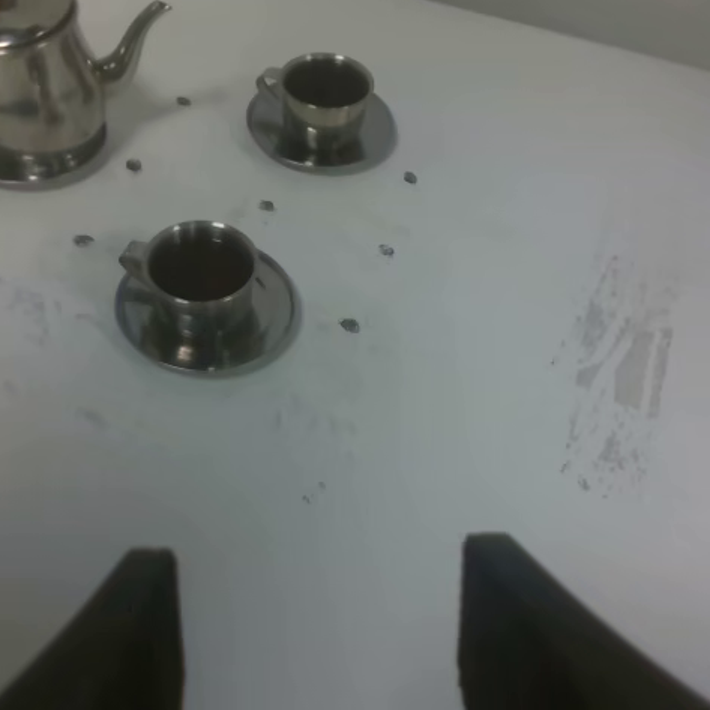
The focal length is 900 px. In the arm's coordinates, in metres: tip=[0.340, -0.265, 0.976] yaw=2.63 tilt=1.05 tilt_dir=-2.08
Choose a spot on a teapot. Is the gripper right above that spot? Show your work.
Teapot: at (24, 78)
Where the gripper would land: below the picture
Error right in the picture: about -0.138 m
Error up in the picture: about 0.373 m
Picture right, in the arm's axes = (cos(yaw), sin(yaw)) = (cos(2.63), sin(2.63)) = (-0.872, 0.490)
Picture up, in the arm's axes = (-sin(yaw), cos(yaw)) = (-0.490, -0.872)
Move = error right * picture right + error up * picture up = -0.138 * (-0.872, 0.490) + 0.373 * (-0.490, -0.872) = (-0.062, -0.393) m
Goal = tip + move = (0.340, -0.265) + (-0.062, -0.393) = (0.278, -0.658) m
Distance to move = sqrt((-0.062)^2 + (-0.393)^2) = 0.398 m
Lined up (within 0.02 m)? 0.398 >= 0.02, so no
